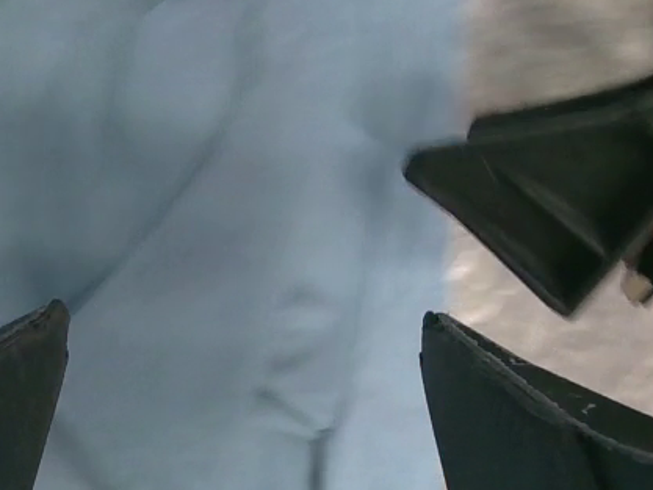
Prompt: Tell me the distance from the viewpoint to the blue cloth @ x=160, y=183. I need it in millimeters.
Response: 241

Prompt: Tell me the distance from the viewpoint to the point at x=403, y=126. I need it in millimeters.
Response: 318

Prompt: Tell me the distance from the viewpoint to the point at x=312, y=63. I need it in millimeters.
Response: 276

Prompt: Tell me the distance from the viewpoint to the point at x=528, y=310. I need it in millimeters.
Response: 421

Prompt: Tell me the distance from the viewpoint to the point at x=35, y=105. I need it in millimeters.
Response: 206

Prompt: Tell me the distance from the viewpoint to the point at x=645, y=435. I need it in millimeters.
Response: 79

